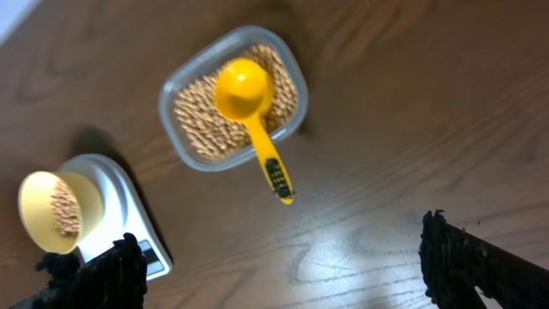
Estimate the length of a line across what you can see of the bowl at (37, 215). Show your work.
Actual span: about 12.2 cm
Opposite edges: (20, 212), (102, 212)
Span in the image = 102 - 20 = 82 px
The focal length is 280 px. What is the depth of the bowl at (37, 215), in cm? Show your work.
Distance from the camera = focal length * actual span / span in the image = 280 * 12.2 / 82 = 41.7 cm
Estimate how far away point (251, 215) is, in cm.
37.9
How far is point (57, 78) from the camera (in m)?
0.456
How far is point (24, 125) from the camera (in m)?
0.495
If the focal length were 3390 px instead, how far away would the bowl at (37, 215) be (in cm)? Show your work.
Distance from the camera = focal length * actual span / span in the image = 3390 * 12.2 / 82 = 504.4 cm
